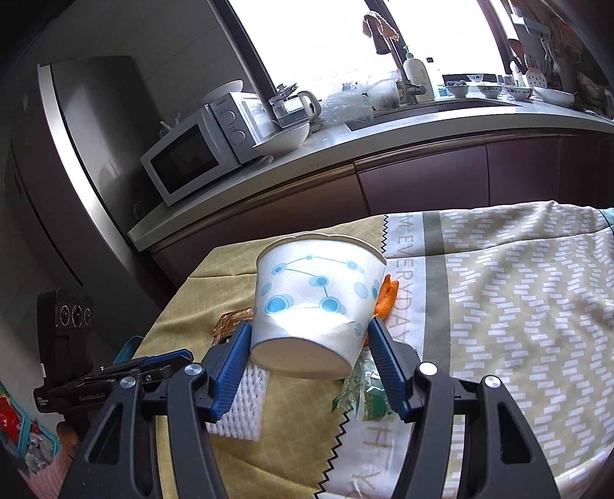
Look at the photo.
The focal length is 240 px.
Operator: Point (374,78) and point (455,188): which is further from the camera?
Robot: point (374,78)
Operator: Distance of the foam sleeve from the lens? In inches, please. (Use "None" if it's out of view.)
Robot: 7.0
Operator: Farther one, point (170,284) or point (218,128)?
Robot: point (170,284)
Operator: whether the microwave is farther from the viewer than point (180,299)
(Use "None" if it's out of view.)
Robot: yep
